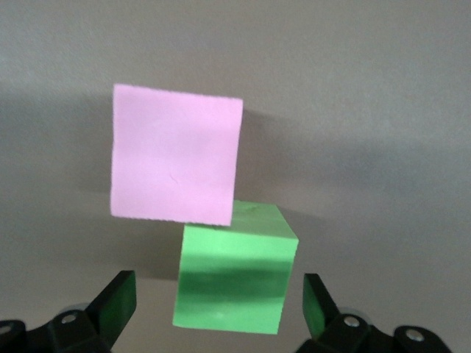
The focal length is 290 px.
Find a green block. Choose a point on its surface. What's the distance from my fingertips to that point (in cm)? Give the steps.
Where the fingertips would meet: at (219, 287), depth ≈ 16.4 cm
Green block: at (236, 266), depth ≈ 14.8 cm
Forward = object depth − fingertip depth = 14.8 − 16.4 = -1.6 cm
Right of the fingertips ≈ 1.0 cm
Down from the fingertips ≈ -1.7 cm
Total distance = √(forward² + right² + down²) = √((-1.6)² + 1.0² + (-1.7)²) = 2.5 cm
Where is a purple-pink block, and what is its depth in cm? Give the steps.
Pixel: (175, 145)
Edge pixels: (166, 219), (179, 93)
Size in the image = √((179 − 166)² + (219 − 93)²) = 127 px
True size ≈ 5.9 cm
Depth = focal length × true size ÷ size in the image = 290 × 5.9 ÷ 127 = 13.5 cm
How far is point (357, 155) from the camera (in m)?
0.200
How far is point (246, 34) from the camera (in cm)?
17.7
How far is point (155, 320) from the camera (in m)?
0.219
